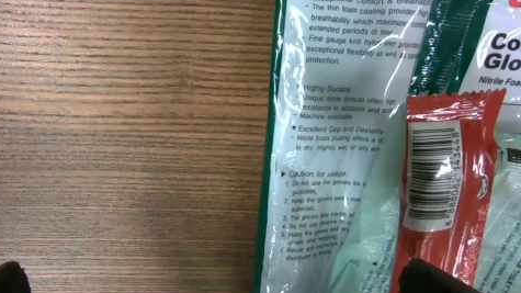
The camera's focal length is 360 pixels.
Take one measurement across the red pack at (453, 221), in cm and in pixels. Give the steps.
Physical size: about 2.6 cm
Edges: (401, 216), (484, 225)
Size in the image = sqrt((484 - 401)^2 + (225 - 216)^2) = 83 px
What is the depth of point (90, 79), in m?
0.140
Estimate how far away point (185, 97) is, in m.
0.143
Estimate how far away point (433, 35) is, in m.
0.126
